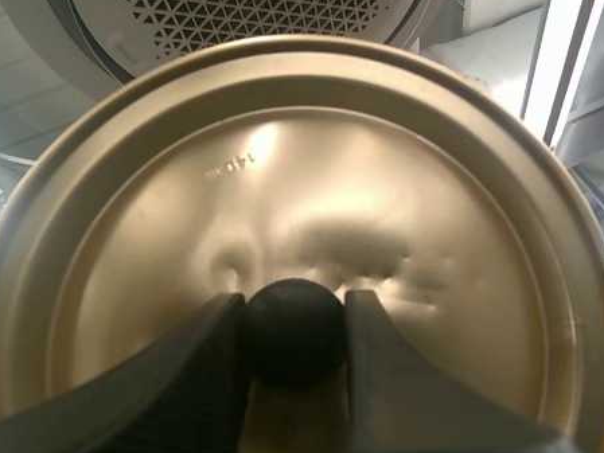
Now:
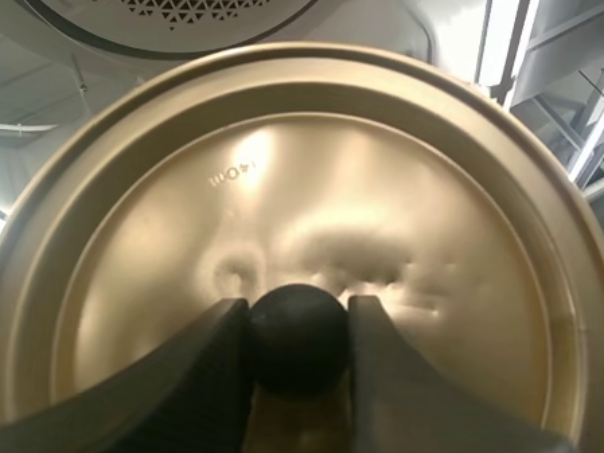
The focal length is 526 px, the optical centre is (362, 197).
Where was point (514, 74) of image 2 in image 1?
[553, 144]
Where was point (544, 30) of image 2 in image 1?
[584, 103]
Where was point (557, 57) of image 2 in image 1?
[597, 129]
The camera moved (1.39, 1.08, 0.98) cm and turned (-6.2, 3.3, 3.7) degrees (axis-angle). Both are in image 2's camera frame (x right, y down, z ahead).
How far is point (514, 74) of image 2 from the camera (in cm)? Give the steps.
Match in image 1: (553, 144)
Lens distortion: small
With the camera's turn undone = (553, 144) rotated by (6.2, -3.3, -3.7) degrees = (517, 76)
Disparity in x = 517 − 514 = 3 px, too small to triangulate
Estimated depth ≈ 209.1 cm
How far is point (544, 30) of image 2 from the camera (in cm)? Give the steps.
Match in image 1: (584, 103)
Lens distortion: small
With the camera's turn undone = (584, 103) rotated by (6.2, -3.3, -3.7) degrees = (546, 32)
Disparity in x = 546 − 544 = 2 px, too small to triangulate
Estimated depth ≈ 215.1 cm
